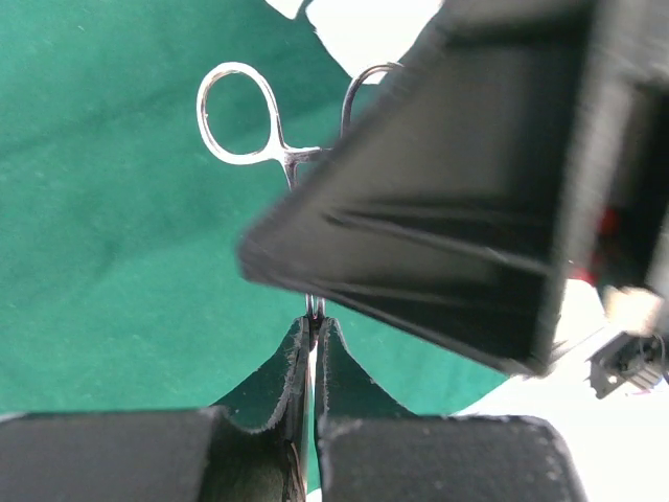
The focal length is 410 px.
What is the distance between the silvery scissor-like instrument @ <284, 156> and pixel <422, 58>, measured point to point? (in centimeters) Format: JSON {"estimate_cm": 6.9}
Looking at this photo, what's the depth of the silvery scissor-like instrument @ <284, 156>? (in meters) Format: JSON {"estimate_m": 0.126}
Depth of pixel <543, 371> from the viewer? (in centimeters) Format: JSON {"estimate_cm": 7.5}
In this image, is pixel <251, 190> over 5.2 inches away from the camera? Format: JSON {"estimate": true}
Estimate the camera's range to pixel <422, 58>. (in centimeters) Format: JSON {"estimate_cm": 6.3}
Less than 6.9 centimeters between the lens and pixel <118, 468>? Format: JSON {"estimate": true}
